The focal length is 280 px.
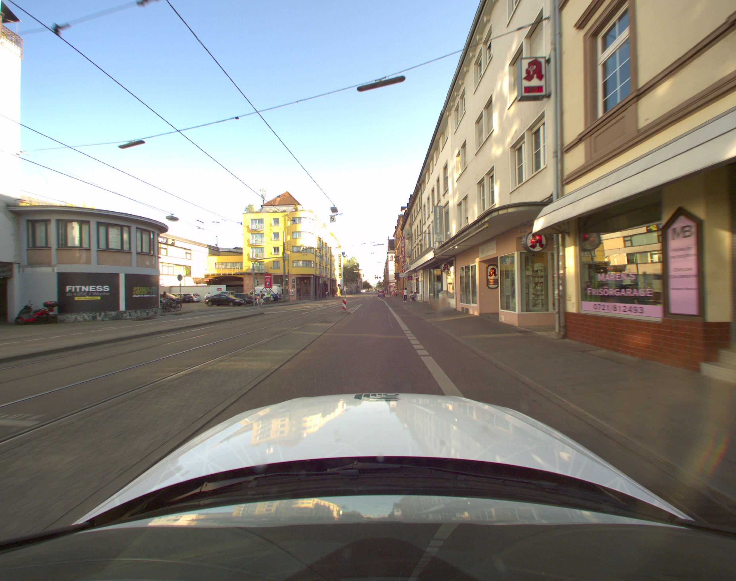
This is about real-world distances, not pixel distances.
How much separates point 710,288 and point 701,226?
3.20 ft

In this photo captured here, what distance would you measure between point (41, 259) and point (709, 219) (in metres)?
27.4

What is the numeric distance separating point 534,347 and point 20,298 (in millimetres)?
26014

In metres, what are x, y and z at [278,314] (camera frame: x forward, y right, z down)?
(20.09, -6.87, 1.84)

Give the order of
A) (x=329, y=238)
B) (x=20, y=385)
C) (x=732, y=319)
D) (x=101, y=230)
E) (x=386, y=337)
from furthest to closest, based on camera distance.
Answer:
(x=329, y=238) → (x=101, y=230) → (x=386, y=337) → (x=20, y=385) → (x=732, y=319)

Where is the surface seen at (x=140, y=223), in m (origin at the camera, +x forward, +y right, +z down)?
(18.38, -15.55, -4.28)

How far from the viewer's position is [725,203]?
4267 mm

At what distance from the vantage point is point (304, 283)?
59.7 m

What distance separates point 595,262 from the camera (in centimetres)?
662

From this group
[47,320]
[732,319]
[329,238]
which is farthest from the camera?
[329,238]

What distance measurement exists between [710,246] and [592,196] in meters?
1.79

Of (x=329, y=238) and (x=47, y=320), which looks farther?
(x=329, y=238)

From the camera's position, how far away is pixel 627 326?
5525mm

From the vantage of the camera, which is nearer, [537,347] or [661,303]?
[661,303]

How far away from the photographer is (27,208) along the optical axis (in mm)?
15445

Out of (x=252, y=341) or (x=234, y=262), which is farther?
(x=234, y=262)

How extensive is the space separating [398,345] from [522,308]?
7.50 metres

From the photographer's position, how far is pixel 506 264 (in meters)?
10.8

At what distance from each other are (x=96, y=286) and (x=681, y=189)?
24899mm

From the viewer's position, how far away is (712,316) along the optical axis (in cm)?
429

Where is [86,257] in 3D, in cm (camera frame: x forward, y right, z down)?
(1637, -1703, -185)

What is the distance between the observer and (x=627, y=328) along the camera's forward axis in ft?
18.1

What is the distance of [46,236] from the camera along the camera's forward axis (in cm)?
1634
